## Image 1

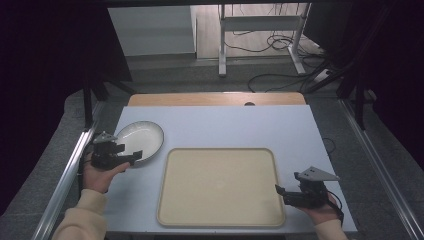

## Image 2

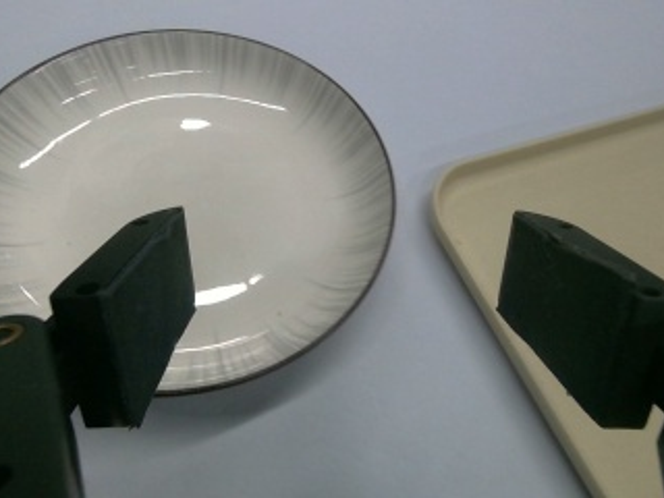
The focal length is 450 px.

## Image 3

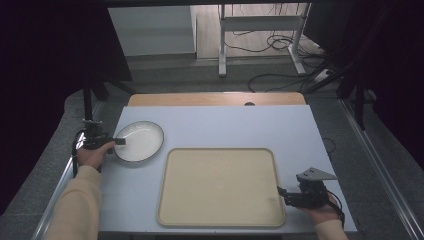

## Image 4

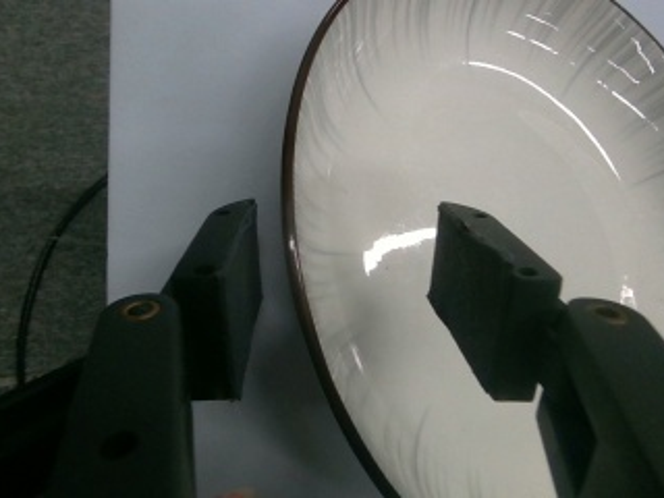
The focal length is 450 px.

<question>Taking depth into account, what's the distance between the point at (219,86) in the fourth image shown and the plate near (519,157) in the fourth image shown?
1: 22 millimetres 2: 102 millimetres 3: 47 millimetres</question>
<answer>2</answer>
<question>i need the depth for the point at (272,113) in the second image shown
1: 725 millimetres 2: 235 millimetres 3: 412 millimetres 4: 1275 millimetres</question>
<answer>2</answer>
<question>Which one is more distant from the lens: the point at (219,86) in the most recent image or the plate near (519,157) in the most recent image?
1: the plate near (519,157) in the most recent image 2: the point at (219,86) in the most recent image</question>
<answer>1</answer>
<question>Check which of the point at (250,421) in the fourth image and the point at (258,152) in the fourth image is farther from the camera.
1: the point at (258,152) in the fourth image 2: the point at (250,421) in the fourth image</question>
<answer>1</answer>
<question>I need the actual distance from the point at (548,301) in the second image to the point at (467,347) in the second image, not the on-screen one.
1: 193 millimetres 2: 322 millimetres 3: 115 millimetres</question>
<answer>3</answer>
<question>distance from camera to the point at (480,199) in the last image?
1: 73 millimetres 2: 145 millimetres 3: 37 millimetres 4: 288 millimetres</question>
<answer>2</answer>
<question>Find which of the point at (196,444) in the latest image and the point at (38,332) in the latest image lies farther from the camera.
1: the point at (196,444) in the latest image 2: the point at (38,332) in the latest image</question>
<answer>2</answer>
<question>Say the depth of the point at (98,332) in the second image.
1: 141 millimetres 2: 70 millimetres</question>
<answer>2</answer>
